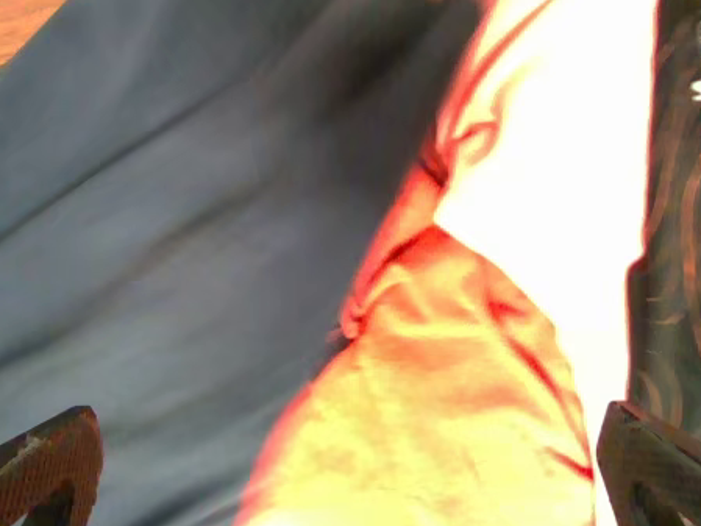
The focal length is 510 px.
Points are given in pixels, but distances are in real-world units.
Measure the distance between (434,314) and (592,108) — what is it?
0.122 meters

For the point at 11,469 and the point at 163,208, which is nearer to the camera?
the point at 11,469

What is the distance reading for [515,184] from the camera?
23.7 cm

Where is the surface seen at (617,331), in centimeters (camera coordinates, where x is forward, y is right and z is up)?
(24.3, 12.8, -3.3)

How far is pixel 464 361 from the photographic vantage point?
246 millimetres

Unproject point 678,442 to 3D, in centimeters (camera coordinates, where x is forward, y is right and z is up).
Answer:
(7.7, 5.0, -2.7)

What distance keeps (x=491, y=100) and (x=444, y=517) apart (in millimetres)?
205

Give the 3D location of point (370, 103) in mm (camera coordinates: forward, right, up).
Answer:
(259, 10, 81)

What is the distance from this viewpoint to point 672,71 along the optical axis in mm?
244

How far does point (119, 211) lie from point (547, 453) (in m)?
0.254

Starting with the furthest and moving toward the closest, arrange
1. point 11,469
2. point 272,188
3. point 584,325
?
point 272,188 > point 584,325 > point 11,469

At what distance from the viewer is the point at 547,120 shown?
235mm

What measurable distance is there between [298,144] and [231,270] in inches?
3.00

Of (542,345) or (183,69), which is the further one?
(183,69)

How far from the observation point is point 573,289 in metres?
0.241

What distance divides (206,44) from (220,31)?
0.010 meters

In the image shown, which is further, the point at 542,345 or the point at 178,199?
the point at 178,199

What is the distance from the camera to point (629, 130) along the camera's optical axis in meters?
0.240

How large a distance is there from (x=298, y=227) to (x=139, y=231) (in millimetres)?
86

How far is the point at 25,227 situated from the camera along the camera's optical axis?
0.272 m

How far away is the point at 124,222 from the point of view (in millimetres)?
271

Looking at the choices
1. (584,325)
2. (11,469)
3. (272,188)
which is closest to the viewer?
(11,469)

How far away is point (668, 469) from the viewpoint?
74 millimetres
